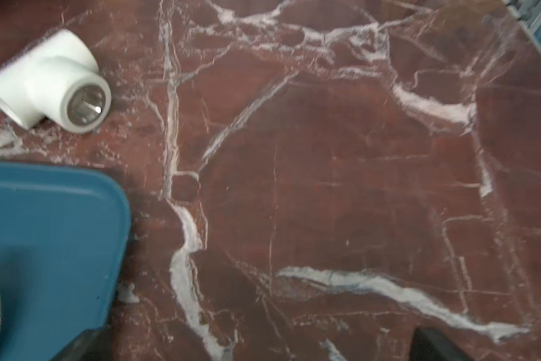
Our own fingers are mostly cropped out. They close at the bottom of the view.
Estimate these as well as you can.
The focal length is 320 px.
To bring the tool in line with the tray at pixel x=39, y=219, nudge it left.
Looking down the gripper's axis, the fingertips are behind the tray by 8.3 cm.
